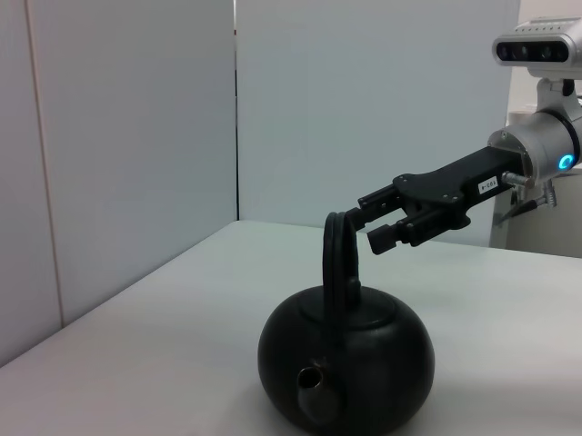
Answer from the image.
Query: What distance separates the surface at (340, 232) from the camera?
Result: I'd estimate 15.9 inches.
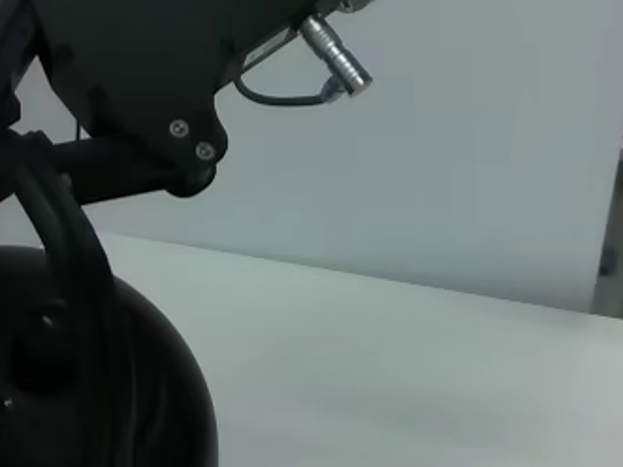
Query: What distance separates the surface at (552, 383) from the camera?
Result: I'd estimate 27.3 inches.
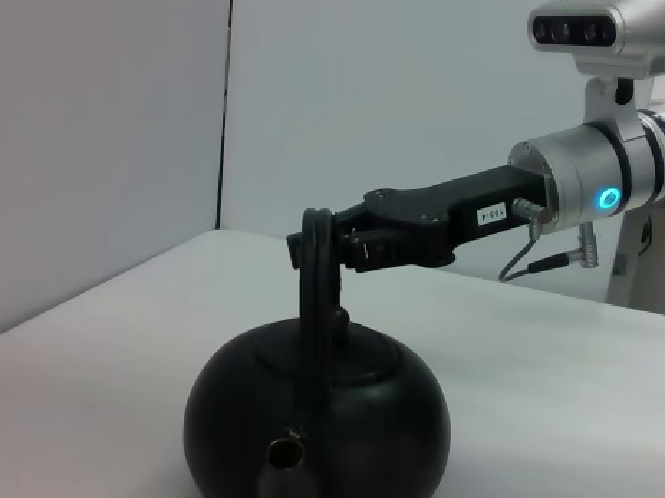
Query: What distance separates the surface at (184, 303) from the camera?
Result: I'd estimate 28.2 inches.
